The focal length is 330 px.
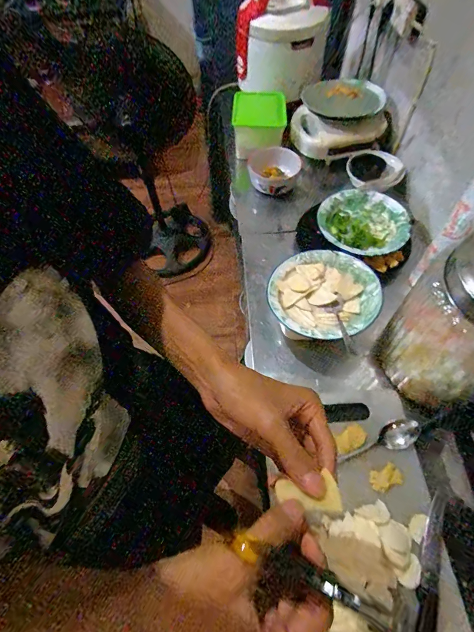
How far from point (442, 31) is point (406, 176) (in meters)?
0.30

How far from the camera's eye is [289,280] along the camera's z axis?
2.213 feet

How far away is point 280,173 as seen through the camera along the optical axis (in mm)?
938

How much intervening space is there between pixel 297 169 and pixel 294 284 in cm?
43.0

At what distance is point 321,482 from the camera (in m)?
0.23

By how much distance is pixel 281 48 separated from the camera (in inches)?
38.83

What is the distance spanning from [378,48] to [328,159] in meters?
0.34

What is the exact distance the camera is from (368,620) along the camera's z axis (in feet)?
1.42

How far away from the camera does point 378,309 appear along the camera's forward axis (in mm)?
611

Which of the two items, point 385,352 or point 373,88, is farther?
point 373,88

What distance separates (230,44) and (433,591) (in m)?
1.39

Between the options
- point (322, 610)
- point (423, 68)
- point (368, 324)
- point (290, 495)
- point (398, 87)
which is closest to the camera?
point (322, 610)

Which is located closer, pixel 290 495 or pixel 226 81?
pixel 290 495

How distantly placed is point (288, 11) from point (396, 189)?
61.1cm

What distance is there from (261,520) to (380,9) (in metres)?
1.21

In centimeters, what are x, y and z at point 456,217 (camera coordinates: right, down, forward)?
(40.2, -18.1, 60.1)

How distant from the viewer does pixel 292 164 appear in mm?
923

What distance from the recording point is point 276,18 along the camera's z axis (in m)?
0.95

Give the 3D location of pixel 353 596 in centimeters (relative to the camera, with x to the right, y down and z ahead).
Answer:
(15.8, 38.1, 44.5)

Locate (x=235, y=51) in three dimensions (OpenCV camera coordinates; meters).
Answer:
(-0.006, -0.820, 1.015)

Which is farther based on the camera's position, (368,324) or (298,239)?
(298,239)

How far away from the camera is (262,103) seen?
0.98 meters

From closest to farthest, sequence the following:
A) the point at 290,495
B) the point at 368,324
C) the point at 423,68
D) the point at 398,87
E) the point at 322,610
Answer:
the point at 322,610
the point at 290,495
the point at 368,324
the point at 423,68
the point at 398,87
